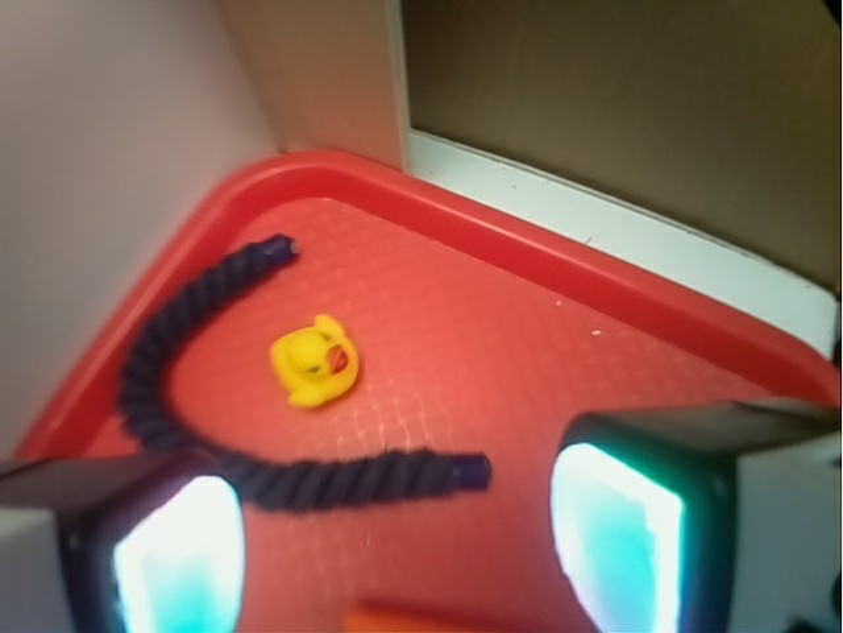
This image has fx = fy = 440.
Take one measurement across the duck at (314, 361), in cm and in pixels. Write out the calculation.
Physical size ≈ 3.0 cm
Endpoints: (299, 330), (333, 398)
Apparent size = sqrt((333 - 299)^2 + (398 - 330)^2) = 76 px
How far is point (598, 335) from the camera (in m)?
0.174
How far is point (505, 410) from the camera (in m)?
0.167
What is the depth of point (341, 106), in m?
0.178
